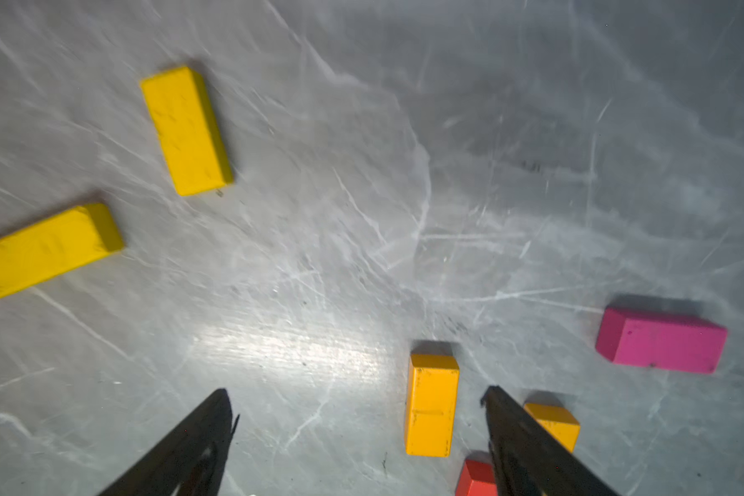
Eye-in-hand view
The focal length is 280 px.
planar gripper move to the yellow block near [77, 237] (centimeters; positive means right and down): [-17.0, -1.7]
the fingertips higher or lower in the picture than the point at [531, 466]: higher
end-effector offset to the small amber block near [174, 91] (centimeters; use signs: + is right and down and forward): [-10.2, -8.9, +10.7]
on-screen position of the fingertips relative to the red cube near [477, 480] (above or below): above
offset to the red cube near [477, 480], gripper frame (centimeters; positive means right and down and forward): [+8.0, +13.2, +4.2]
